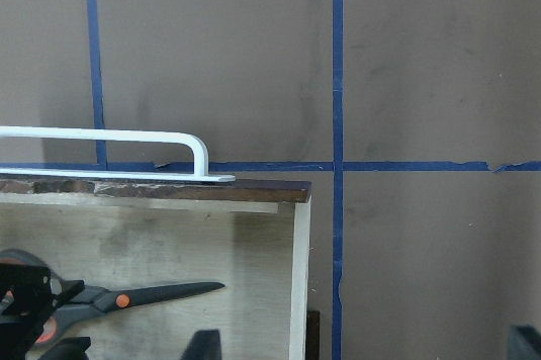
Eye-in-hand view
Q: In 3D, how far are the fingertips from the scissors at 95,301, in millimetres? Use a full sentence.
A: The distance separating the scissors at 95,301 from the fingertips is 275 mm.
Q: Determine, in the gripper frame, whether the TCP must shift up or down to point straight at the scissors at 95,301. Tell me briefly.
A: Go down.
